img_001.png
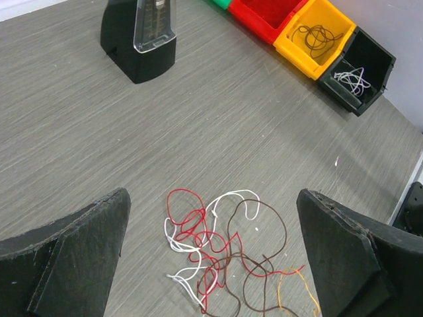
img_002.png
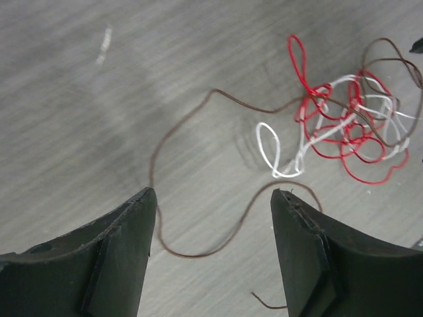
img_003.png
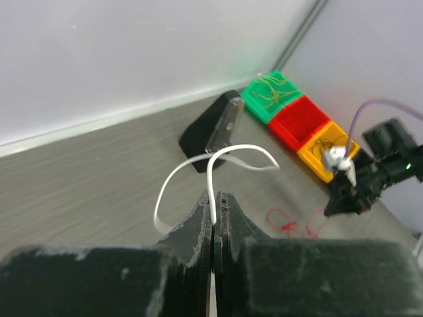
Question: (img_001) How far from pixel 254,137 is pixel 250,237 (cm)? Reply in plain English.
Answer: Approximately 18.1 centimetres.

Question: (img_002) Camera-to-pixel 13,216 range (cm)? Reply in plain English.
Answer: Around 18.4 centimetres.

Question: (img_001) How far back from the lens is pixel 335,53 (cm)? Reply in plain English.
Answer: Roughly 57.0 centimetres.

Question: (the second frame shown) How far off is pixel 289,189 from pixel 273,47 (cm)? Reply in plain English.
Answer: Around 12.5 centimetres, point to point.

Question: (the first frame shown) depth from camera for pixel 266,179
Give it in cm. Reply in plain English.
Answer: 49.4 centimetres, roughly.

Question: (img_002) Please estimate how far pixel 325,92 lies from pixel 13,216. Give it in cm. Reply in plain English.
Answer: I get 25.6 centimetres.

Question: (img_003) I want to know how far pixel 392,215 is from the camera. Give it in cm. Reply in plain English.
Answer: It's 85.6 centimetres away.

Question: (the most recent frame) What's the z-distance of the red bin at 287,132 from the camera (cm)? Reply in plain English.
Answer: It's 82.2 centimetres away.

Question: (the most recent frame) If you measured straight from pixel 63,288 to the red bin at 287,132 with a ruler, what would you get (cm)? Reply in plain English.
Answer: Approximately 83.1 centimetres.

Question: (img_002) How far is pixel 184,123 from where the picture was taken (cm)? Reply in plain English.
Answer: The camera is 21.2 centimetres from pixel 184,123.

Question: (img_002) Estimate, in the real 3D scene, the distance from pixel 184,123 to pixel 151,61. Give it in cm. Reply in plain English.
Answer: They're about 4.9 centimetres apart.

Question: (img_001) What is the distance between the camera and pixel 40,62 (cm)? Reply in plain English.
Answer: Maybe 45.1 centimetres.

